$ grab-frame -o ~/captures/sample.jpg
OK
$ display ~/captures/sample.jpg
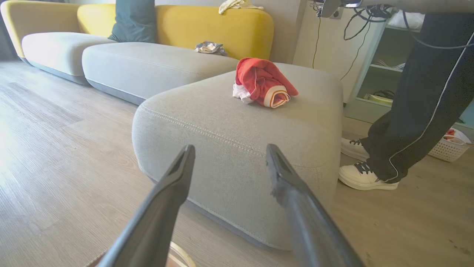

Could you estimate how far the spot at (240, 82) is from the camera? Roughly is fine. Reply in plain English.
The estimated depth of the spot at (240, 82) from the camera is 0.49 m.
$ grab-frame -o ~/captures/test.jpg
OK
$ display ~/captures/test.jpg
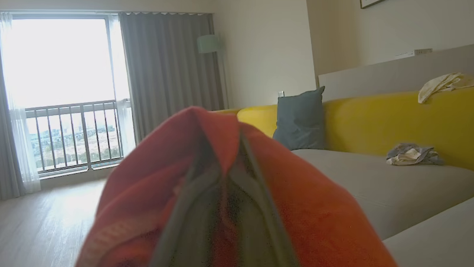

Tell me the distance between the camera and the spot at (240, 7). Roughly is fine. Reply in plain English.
From the lens, the spot at (240, 7) is about 3.18 m away.
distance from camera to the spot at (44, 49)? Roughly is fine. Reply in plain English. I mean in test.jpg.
The spot at (44, 49) appears at a camera distance of 3.05 m.
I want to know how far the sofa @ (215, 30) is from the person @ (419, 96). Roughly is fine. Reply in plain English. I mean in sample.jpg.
distance from the sofa @ (215, 30) to the person @ (419, 96) is roughly 1.19 m
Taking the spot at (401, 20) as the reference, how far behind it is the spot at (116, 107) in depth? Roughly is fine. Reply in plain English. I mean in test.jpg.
The distance from the camera to the spot at (116, 107) exceeds that to the spot at (401, 20) by 1.53 m.
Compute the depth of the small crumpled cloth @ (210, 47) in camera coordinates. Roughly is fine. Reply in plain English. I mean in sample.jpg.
The camera's distance to the small crumpled cloth @ (210, 47) comes out to 1.16 m.
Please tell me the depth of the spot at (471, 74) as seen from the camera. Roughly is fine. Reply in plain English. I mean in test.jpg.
The camera is separated from the spot at (471, 74) by 1.31 m.
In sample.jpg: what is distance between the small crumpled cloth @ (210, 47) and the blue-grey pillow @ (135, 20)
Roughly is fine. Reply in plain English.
The 3D distance between the small crumpled cloth @ (210, 47) and the blue-grey pillow @ (135, 20) comes to 0.76 m.
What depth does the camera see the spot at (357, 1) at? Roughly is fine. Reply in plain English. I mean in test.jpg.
The camera's distance to the spot at (357, 1) comes out to 2.15 m.
